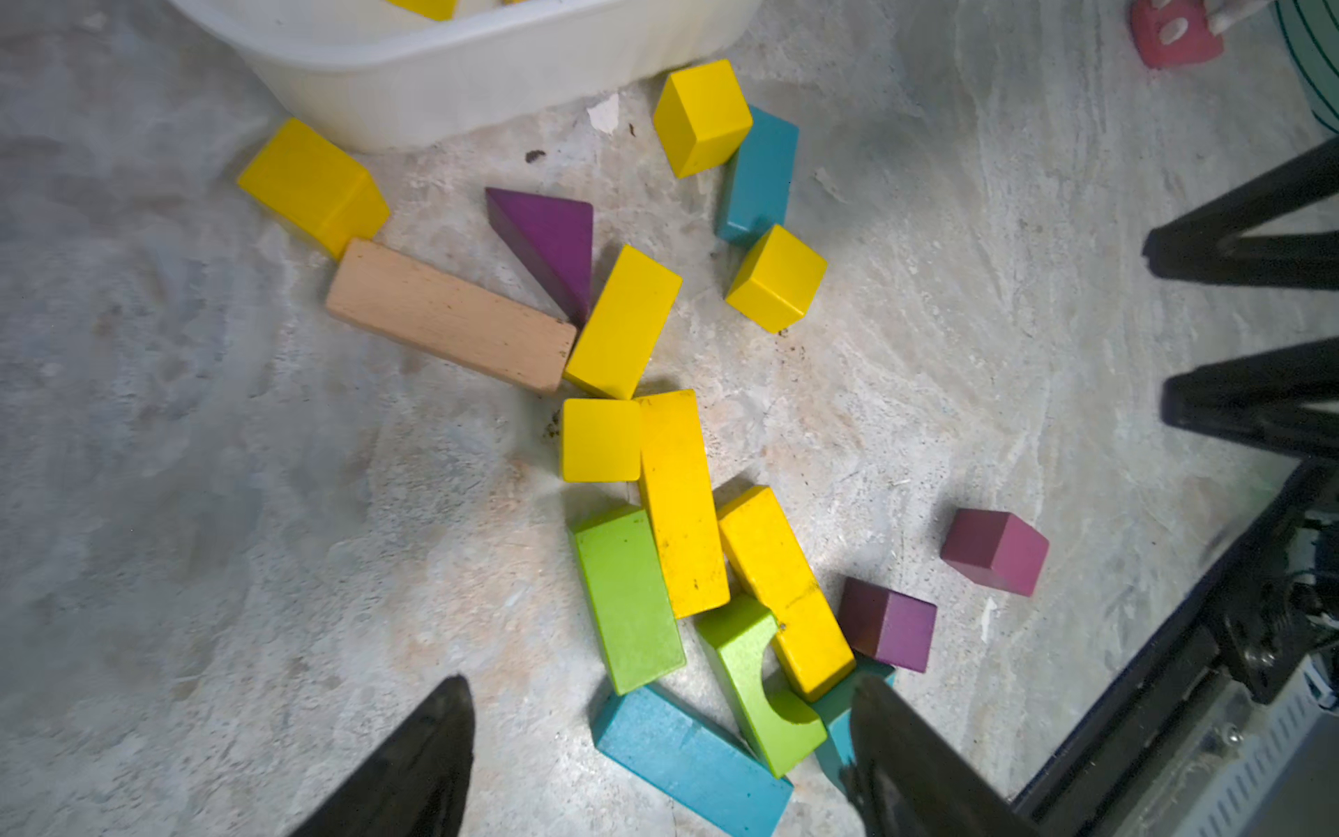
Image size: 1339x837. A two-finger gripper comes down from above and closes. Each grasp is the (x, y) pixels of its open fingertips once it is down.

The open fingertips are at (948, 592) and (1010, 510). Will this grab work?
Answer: Yes

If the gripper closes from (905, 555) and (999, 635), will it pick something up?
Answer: No

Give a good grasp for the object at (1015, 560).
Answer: [[932, 509], [1006, 611]]

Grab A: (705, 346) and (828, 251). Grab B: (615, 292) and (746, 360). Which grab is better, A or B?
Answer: A

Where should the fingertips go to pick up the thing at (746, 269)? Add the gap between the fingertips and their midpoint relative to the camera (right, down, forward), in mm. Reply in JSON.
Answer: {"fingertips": [[719, 257], [809, 319]], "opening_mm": 53, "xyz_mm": [51, -63, 229]}

